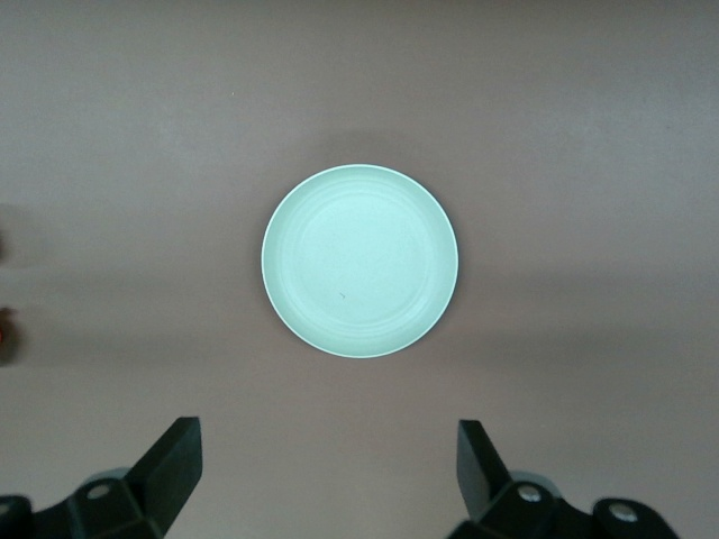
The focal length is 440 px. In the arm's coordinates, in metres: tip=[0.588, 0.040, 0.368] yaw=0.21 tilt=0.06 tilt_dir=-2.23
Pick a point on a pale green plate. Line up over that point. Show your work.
Pale green plate: at (361, 261)
Going straight down, the gripper lands at: (364, 274)
Offset right in the image ≈ -0.004 m
Offset up in the image ≈ 0.016 m
Image right, in the arm's axes = (cos(yaw), sin(yaw)) = (cos(0.21), sin(0.21)) = (0.978, 0.208)
Image up, in the arm's axes = (-sin(yaw), cos(yaw)) = (-0.208, 0.978)
Move = offset right × image right + offset up × image up = -0.004 × (0.978, 0.208) + 0.016 × (-0.208, 0.978) = (-0.007, 0.015) m
Goal = tip + move = (0.588, 0.040) + (-0.007, 0.015) = (0.581, 0.055) m
Distance to move = √((-0.007)² + 0.015²) = 0.017 m
Already lined up (within 0.02 m)? 0.017 < 0.02, so yes
